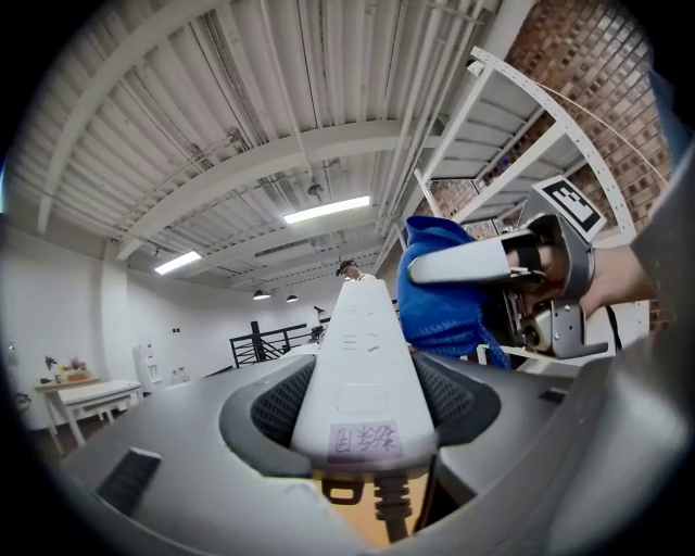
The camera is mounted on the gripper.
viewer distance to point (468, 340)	10 cm.
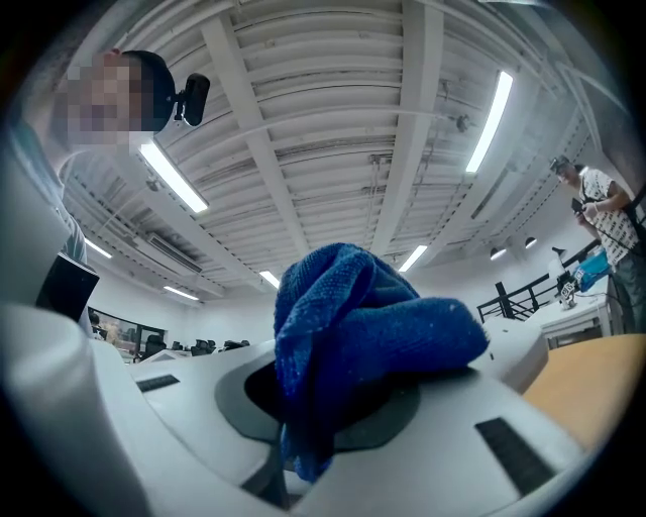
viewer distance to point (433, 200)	229 cm.
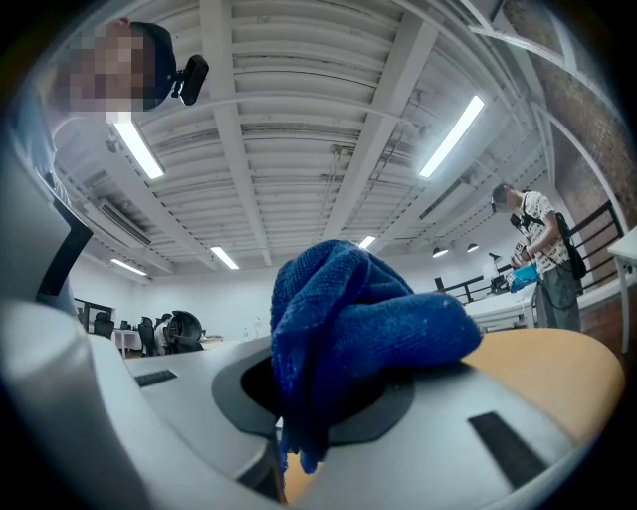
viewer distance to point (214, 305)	336 cm.
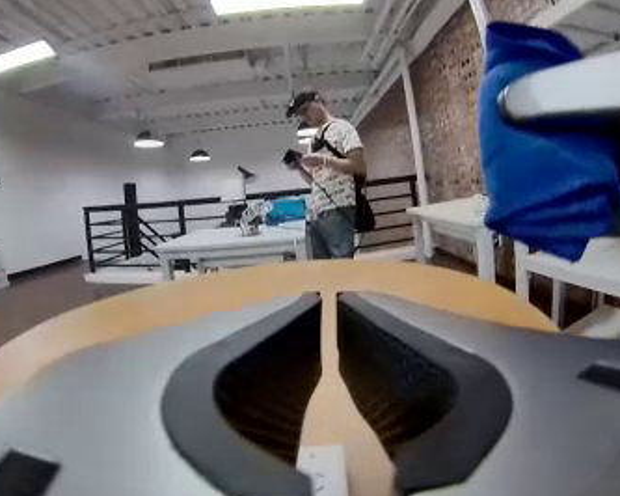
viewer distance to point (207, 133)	428 cm.
